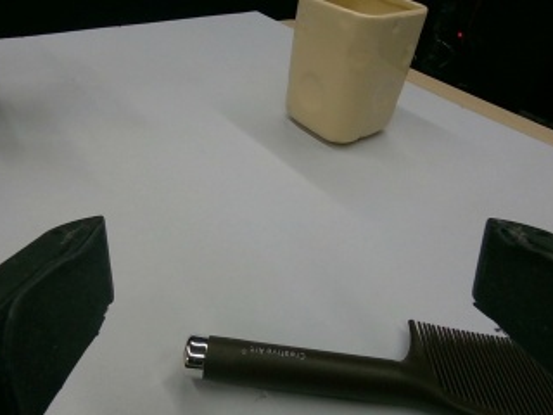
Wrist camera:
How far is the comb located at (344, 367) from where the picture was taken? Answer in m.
0.167 metres
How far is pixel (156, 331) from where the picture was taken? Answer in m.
0.189 metres
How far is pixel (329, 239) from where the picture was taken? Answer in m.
0.251 metres
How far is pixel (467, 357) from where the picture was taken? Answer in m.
0.189 metres
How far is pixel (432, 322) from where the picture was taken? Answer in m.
0.210 metres
